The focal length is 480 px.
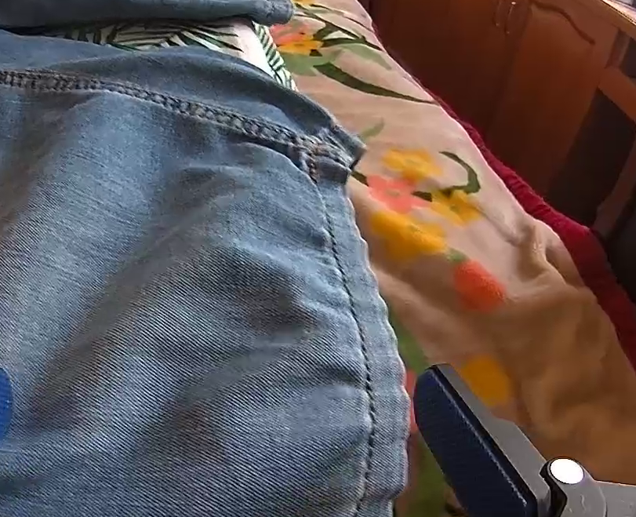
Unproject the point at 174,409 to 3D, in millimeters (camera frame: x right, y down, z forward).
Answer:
(-32, 35, 107)

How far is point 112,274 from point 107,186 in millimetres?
33

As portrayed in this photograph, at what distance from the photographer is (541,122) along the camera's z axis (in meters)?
1.19

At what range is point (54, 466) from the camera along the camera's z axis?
9.1 centimetres

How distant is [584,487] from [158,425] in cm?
9.0

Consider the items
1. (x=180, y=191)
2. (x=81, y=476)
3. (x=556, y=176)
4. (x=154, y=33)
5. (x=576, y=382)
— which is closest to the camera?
(x=81, y=476)

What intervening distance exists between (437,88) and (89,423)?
5.557 feet

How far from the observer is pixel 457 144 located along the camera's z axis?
2.214 feet

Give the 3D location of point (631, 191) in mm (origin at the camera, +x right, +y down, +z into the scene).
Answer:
(399, -76, 525)

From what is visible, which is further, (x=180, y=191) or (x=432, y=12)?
(x=432, y=12)

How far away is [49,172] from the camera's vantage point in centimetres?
14.1

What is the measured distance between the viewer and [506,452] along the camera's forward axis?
0.279ft

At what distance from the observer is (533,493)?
7.4cm

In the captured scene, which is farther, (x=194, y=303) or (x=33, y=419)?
(x=194, y=303)

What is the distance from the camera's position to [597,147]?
3.542 ft

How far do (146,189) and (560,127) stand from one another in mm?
1231

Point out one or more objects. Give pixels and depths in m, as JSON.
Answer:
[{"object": "wooden cabinet", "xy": [515, 10], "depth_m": 1.171}, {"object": "floral blanket", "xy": [492, 293], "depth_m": 0.485}]

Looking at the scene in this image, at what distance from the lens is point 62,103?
167mm
